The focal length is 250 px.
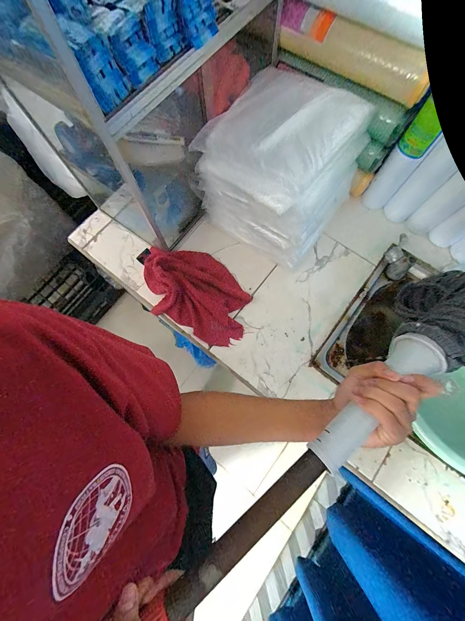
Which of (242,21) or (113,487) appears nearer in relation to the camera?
(113,487)

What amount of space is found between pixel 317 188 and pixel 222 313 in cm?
29.9

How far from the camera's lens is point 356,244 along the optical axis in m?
0.607

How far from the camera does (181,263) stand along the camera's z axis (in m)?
0.554

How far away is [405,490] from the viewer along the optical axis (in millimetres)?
459

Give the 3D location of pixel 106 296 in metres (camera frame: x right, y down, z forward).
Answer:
(-0.666, -0.072, 1.316)

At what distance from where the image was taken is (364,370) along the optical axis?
303 mm

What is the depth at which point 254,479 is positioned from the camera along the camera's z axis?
116.6cm

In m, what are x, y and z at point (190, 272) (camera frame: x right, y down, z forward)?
(-0.093, -0.084, 0.546)

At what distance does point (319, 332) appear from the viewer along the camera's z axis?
54.0cm

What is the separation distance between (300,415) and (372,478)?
0.879 feet

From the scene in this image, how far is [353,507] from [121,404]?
1279 mm

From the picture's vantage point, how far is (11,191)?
0.837 metres

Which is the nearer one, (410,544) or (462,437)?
(462,437)

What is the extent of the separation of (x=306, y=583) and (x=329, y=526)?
0.212 meters

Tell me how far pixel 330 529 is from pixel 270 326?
1092 millimetres

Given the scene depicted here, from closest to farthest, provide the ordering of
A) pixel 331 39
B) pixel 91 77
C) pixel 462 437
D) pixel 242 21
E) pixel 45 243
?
pixel 91 77 < pixel 242 21 < pixel 331 39 < pixel 462 437 < pixel 45 243

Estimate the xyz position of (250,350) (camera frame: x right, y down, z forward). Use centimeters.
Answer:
(4.0, 8.6, 53.5)

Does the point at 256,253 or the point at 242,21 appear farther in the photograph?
the point at 256,253

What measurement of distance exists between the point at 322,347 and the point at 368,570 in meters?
0.905

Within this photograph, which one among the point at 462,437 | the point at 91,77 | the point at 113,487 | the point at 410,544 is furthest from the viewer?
the point at 410,544

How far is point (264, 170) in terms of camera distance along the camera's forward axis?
0.419 meters

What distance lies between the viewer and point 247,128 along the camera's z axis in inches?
16.91
